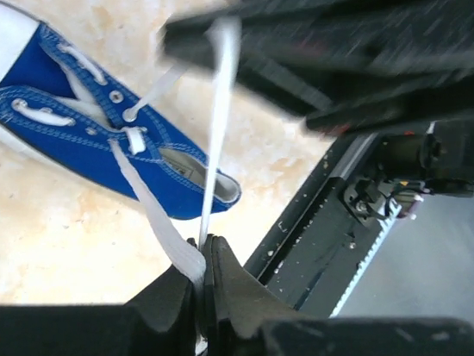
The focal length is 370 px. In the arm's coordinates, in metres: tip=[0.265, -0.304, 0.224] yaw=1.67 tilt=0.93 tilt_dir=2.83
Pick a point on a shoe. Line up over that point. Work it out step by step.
Shoe: pixel (40, 95)
Where the gripper would land: (97, 208)
Offset right in the picture ≈ -0.049 m
Offset up in the picture ≈ 0.085 m
Picture right, in the arm's axes = (cos(yaw), sin(yaw)) = (cos(1.67), sin(1.67)) = (-0.099, 0.995)
Picture up, in the arm's axes = (-sin(yaw), cos(yaw)) = (-0.995, -0.099)
Move = offset right × picture right + offset up × picture up = -0.049 × (-0.099, 0.995) + 0.085 × (-0.995, -0.099) = (-0.080, -0.057) m
Target = tip + move = (0.265, -0.304) + (-0.080, -0.057) = (0.185, -0.361) m
Distance to move = √((-0.080)² + (-0.057)²) = 0.098 m
Lined up before the move (within 0.02 m)? 0.098 ≥ 0.02, so no
